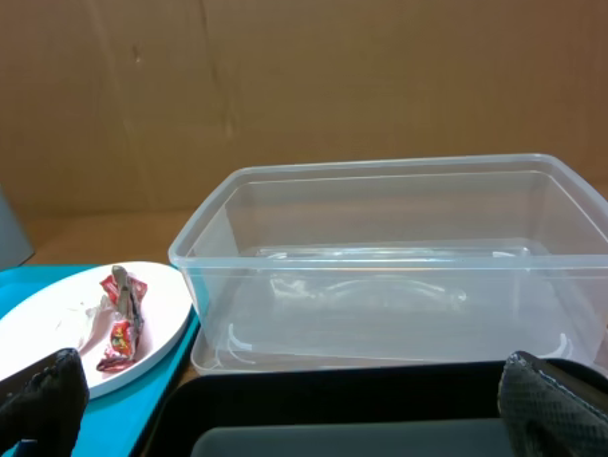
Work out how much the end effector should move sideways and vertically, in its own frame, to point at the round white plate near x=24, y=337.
0.249 meters to the left, 0.200 meters down
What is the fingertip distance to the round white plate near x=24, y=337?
Roughly 0.402 meters
